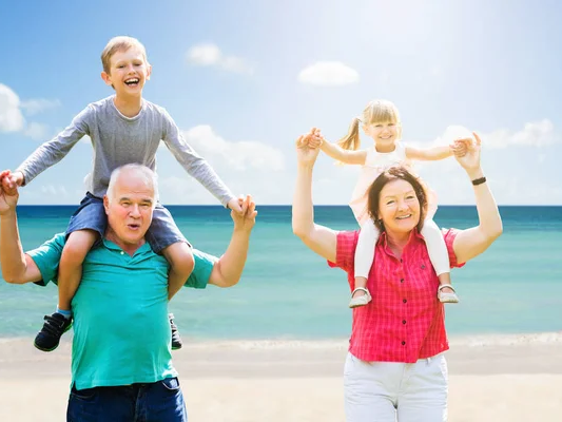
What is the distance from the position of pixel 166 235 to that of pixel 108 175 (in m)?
0.53

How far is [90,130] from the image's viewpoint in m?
3.63

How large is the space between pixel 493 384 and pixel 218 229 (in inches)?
1849

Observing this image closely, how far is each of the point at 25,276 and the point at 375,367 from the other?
1591 mm

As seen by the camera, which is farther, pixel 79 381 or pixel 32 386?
pixel 32 386

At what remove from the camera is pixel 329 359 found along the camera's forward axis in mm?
10781

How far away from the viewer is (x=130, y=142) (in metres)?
3.65

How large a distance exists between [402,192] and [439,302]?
541 mm

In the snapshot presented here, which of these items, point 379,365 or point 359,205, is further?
point 359,205

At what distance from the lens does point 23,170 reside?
127 inches

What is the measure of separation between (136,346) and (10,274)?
24.5 inches

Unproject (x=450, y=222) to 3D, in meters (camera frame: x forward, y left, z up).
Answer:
(72.08, -17.07, -1.11)

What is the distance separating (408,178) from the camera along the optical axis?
133 inches

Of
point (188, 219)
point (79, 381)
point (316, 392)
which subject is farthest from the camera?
point (188, 219)

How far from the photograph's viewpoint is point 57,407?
25.5 feet

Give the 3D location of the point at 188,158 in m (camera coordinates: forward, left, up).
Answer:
(3.81, 0.50, 0.28)

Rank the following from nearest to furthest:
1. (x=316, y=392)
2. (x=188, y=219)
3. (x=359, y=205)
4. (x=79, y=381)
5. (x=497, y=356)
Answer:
(x=79, y=381) < (x=359, y=205) < (x=316, y=392) < (x=497, y=356) < (x=188, y=219)

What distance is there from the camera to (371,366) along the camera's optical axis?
10.5 feet

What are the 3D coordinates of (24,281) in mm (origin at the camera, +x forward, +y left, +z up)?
(3085, 1115, -305)

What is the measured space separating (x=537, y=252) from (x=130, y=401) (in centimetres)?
3420

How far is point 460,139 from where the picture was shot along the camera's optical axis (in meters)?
3.43

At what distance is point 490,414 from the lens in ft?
24.5

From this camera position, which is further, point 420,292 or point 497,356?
point 497,356
